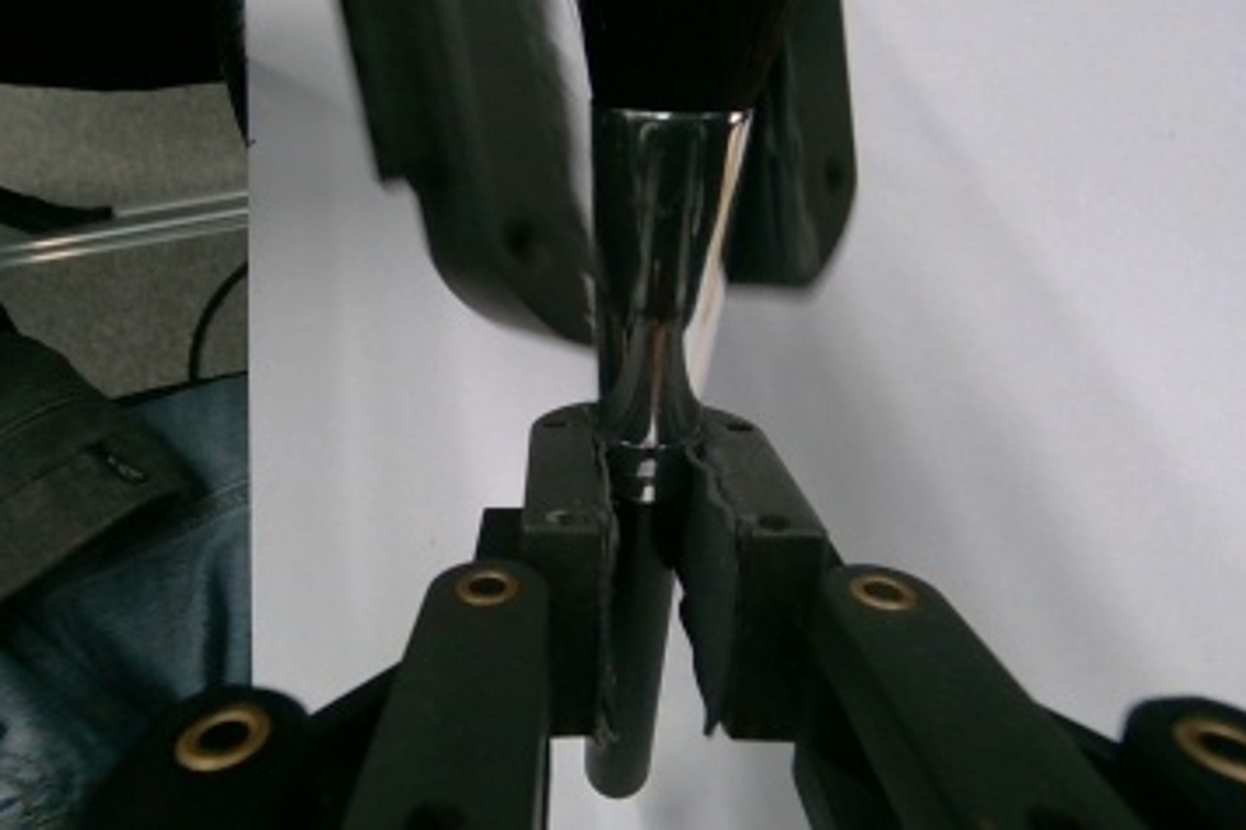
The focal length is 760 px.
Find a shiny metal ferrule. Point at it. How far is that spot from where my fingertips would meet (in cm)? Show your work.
Where the fingertips would meet: pixel (622, 454), depth ≈ 11.2 cm
Shiny metal ferrule: pixel (670, 155), depth ≈ 6.9 cm
Forward = object depth − fingertip depth = 6.9 − 11.2 = -4.3 cm
Right of the fingertips ≈ 0.1 cm
Down from the fingertips ≈ -2.9 cm
Straight-line distance = √(forward² + right² + down²) = √((-4.3)² + 0.1² + (-2.9)²) = 5.2 cm
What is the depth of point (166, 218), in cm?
118.3
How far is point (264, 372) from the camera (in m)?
0.219
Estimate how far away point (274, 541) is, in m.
0.190
